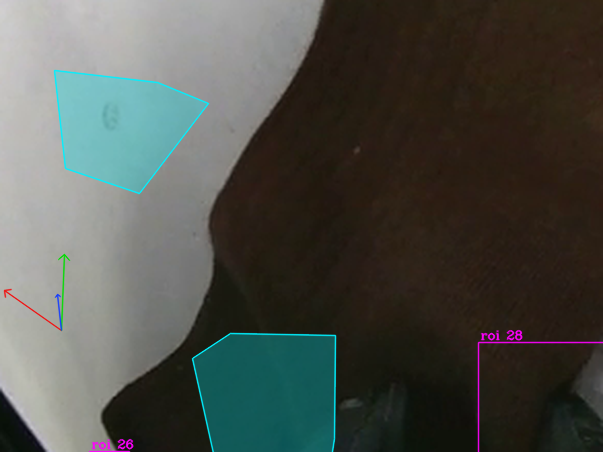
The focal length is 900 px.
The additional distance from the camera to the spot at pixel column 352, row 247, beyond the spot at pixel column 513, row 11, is 2.5 cm.
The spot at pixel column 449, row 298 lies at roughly 15.3 cm from the camera.
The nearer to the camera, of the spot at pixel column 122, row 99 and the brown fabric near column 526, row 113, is the brown fabric near column 526, row 113.
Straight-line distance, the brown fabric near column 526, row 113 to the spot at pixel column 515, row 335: 3.7 cm.
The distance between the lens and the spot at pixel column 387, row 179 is 16.5 cm.
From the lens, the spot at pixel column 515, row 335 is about 14.4 cm away.
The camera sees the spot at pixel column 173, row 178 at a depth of 21.6 cm.
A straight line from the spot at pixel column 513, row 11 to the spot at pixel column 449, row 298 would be 4.9 cm long.
